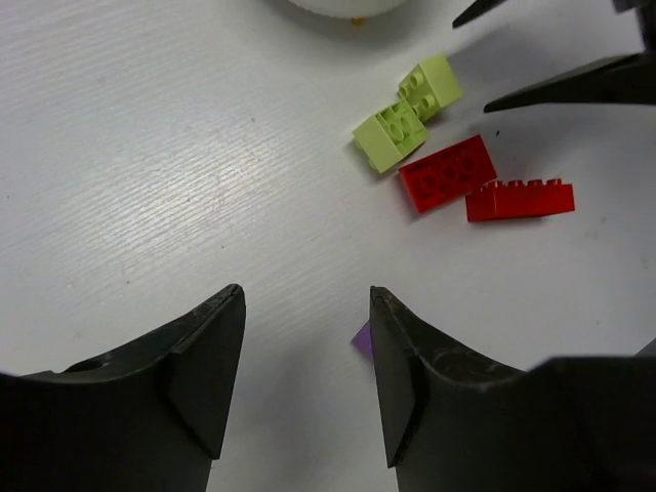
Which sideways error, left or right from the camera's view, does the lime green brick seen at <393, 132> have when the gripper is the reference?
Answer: Right.
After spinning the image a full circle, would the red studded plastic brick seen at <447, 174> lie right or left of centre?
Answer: Right.
